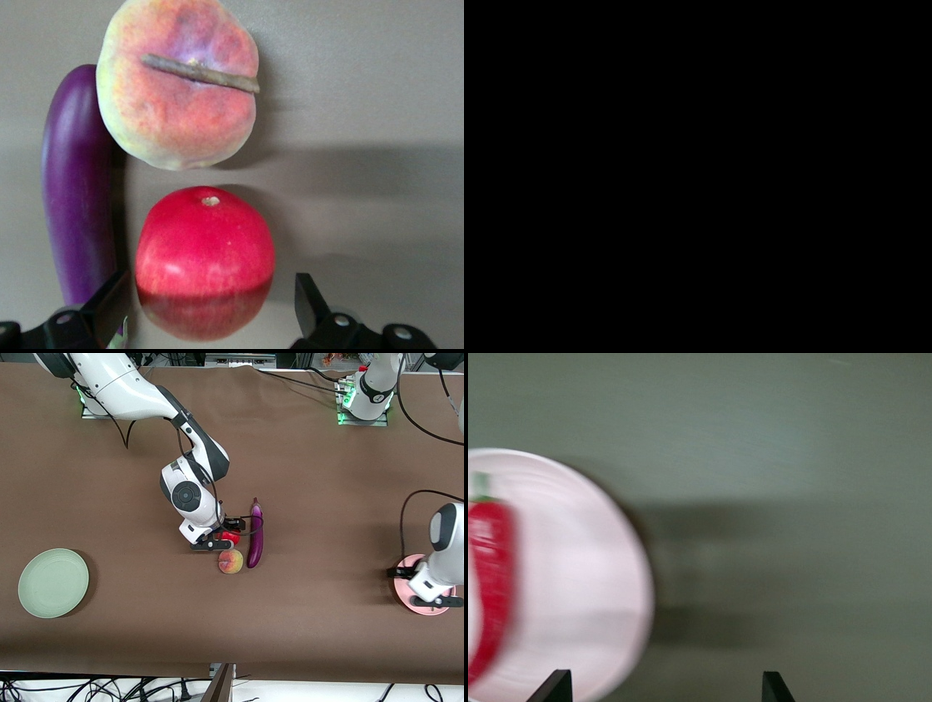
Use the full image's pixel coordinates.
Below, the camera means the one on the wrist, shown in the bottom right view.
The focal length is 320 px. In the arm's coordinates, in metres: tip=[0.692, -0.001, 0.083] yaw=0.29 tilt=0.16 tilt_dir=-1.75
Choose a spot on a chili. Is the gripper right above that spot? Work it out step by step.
Chili: pixel (487, 577)
Going straight down, the gripper lands at: (683, 611)
Gap right in the picture ≈ -0.137 m
Gap up in the picture ≈ 0.034 m
Picture right, in the arm's axes = (cos(yaw), sin(yaw)) = (cos(0.29), sin(0.29)) = (0.958, 0.286)
Picture up, in the arm's axes = (-sin(yaw), cos(yaw)) = (-0.286, 0.958)
Move = gap right * picture right + gap up * picture up = -0.137 * (0.958, 0.286) + 0.034 * (-0.286, 0.958) = (-0.141, -0.007) m
Goal = tip + move = (0.692, -0.001) + (-0.141, -0.007) = (0.551, -0.008) m
Distance to move = sqrt((-0.141)^2 + (-0.007)^2) = 0.141 m
Lined up (within 0.02 m)? 0.141 >= 0.02, so no
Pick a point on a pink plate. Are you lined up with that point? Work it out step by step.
Pink plate: pixel (599, 602)
Going straight down, the gripper lands at: (683, 611)
Gap right in the picture ≈ -0.063 m
Gap up in the picture ≈ 0.009 m
Picture right, in the arm's axes = (cos(yaw), sin(yaw)) = (cos(0.29), sin(0.29)) = (0.958, 0.286)
Picture up, in the arm's axes = (-sin(yaw), cos(yaw)) = (-0.286, 0.958)
Move = gap right * picture right + gap up * picture up = -0.063 * (0.958, 0.286) + 0.009 * (-0.286, 0.958) = (-0.063, -0.009) m
Goal = tip + move = (0.692, -0.001) + (-0.063, -0.009) = (0.629, -0.010) m
Distance to move = sqrt((-0.063)^2 + (-0.009)^2) = 0.064 m
Lined up (within 0.02 m)? 0.064 >= 0.02, so no
